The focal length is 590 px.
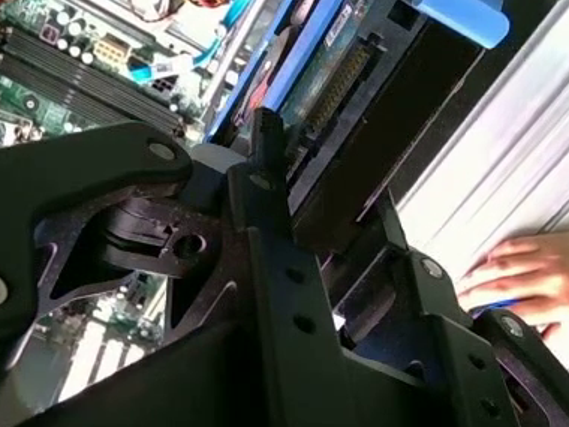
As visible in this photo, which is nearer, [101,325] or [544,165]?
[544,165]

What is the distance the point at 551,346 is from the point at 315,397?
479 mm

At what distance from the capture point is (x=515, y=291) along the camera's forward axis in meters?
0.476

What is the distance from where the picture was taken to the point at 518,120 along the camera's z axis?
0.455m

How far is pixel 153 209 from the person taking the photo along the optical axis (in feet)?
0.341

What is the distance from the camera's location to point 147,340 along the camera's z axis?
0.532 meters

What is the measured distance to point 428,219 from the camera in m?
0.498

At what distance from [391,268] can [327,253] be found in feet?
0.053

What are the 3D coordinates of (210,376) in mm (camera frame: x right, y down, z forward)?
(-10, 21, 77)

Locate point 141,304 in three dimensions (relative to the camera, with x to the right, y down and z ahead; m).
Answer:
(-0.123, 0.079, 0.507)

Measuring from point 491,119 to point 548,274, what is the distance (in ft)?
0.430

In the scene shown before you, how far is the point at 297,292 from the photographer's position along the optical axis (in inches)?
3.49

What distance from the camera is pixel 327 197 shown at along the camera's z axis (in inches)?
5.13

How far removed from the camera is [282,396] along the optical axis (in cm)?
7.0

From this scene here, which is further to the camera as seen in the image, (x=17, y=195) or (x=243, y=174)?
(x=243, y=174)

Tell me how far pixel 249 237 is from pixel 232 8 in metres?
0.267

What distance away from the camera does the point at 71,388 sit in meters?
0.453

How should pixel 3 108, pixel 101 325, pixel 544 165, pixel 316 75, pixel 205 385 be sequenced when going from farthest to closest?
pixel 101 325 → pixel 544 165 → pixel 3 108 → pixel 316 75 → pixel 205 385

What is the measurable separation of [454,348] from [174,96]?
353 millimetres

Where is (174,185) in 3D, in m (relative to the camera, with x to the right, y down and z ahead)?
(-0.020, -0.005, 0.105)

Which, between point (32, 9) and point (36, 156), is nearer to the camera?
point (36, 156)

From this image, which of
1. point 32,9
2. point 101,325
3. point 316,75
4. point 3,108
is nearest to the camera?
point 316,75

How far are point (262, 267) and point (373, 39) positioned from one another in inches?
2.49
